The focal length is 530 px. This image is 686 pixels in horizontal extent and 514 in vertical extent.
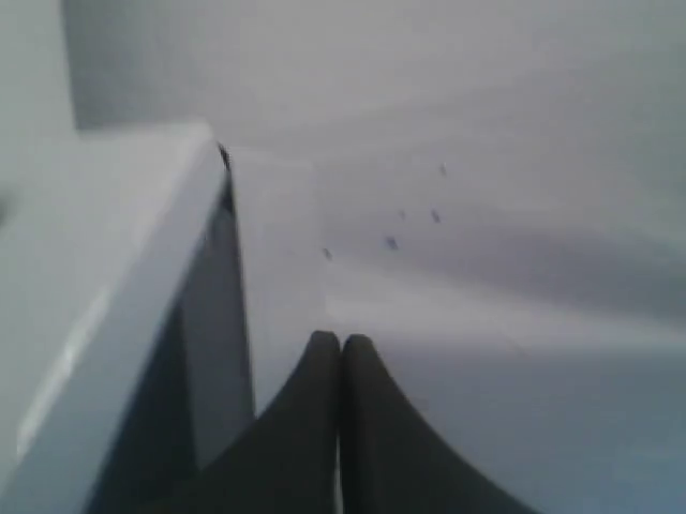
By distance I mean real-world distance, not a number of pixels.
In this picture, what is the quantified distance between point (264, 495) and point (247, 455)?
10 mm

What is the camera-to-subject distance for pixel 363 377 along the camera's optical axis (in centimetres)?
9.4

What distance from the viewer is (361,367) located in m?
0.098

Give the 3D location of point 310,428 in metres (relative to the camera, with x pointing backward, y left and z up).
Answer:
(-0.078, 0.005, -0.028)

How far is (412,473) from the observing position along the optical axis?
0.221 feet

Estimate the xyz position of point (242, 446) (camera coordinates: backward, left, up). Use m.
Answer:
(-0.073, 0.014, -0.029)

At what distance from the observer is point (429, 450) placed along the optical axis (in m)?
0.074

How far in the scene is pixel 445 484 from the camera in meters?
0.065

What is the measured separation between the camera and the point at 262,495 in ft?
0.200

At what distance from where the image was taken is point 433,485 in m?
0.064

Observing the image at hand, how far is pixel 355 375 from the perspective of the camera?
9.5 centimetres

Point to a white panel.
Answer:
(273, 269)
